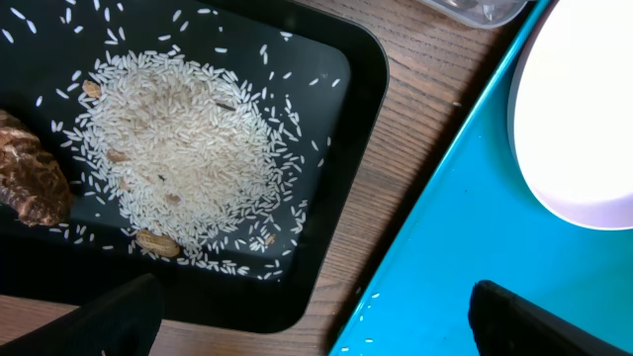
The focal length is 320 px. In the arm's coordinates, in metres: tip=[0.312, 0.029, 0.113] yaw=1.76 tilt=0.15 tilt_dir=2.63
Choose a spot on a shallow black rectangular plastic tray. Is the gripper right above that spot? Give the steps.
Shallow black rectangular plastic tray: pixel (60, 271)
Going straight down, the gripper lands at: (298, 171)
Gap right in the picture ~ -0.151 m
Gap up in the picture ~ -0.060 m
Picture right, in the arm's axes = (cos(yaw), sin(yaw)) = (cos(1.76), sin(1.76)) = (-0.188, 0.982)
Picture up, in the arm's axes = (-sin(yaw), cos(yaw)) = (-0.982, -0.188)
Move = gap right * picture right + gap up * picture up = -0.151 * (-0.188, 0.982) + (-0.060) * (-0.982, -0.188) = (0.087, -0.137) m
Target = tip + move = (0.312, 0.029) + (0.087, -0.137) = (0.399, -0.108) m
Length of the move = sqrt(0.087**2 + (-0.137)**2) = 0.162 m
Lined up (within 0.02 m)? 0.162 >= 0.02, so no
